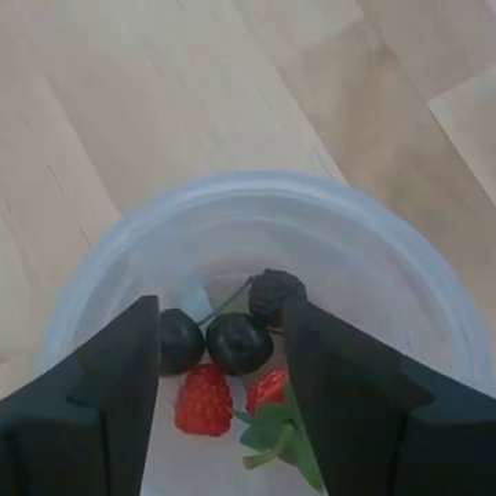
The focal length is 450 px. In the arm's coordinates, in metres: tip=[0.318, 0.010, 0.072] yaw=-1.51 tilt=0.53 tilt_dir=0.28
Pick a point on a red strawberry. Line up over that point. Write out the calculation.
Red strawberry: pixel (204, 407)
Going straight down, the gripper lands at: (235, 318)
Error right in the image ≈ -0.011 m
Error up in the image ≈ -0.030 m
Image right, in the arm's axes = (cos(yaw), sin(yaw)) = (cos(-1.51), sin(-1.51)) = (0.061, -0.998)
Image up, in the arm's axes = (-sin(yaw), cos(yaw)) = (0.998, 0.061)
Move = error right × image right + error up × image up = -0.011 × (0.061, -0.998) + (-0.030) × (0.998, 0.061) = (-0.031, 0.009) m
New position = tip + move = (0.318, 0.010) + (-0.031, 0.009) = (0.287, 0.019) m
Length of the move = √((-0.031)² + 0.009²) = 0.032 m
Lined up to begin with (within 0.02 m)? 0.032 ≥ 0.02, so no
